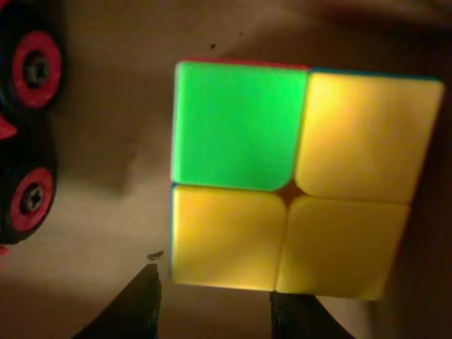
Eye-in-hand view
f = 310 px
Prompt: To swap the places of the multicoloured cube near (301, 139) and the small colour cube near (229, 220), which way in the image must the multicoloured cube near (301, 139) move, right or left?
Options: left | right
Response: left

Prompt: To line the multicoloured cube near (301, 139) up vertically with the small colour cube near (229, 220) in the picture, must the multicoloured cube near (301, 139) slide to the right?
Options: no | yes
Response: no

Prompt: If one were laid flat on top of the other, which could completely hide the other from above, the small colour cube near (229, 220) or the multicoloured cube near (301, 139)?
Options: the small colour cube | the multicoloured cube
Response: the multicoloured cube

